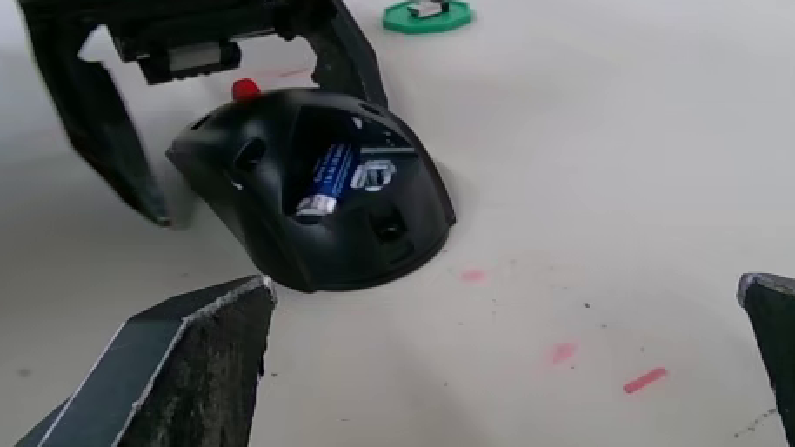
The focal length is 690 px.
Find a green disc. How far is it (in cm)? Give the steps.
Position in the image: (400, 16)
Edges: (383, 19), (471, 12)
Size in the image = √((471 − 383)² + (19 − 12)²) = 88 px
True size ≈ 4.5 cm
Depth = focal length × true size / size in the image = 690 × 4.5 / 88 = 35.3 cm
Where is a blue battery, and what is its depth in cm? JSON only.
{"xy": [334, 164], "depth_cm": 19.1}
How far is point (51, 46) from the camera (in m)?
0.206
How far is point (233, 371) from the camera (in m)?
0.085
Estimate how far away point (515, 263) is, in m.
0.184
